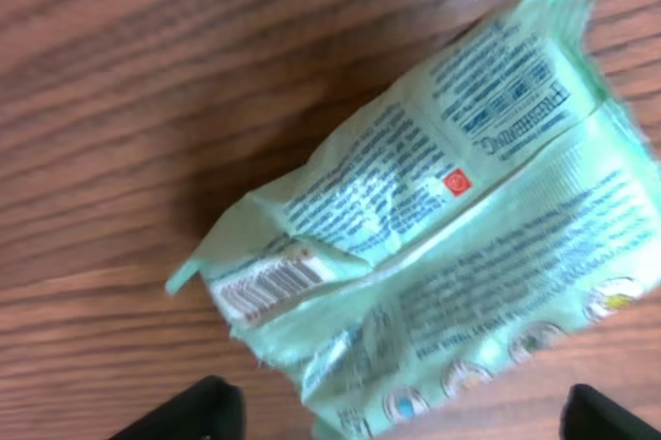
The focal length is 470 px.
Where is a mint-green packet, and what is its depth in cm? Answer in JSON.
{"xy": [481, 217], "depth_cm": 10.8}
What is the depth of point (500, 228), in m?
0.108
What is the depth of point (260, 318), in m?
0.126
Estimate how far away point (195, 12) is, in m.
0.115
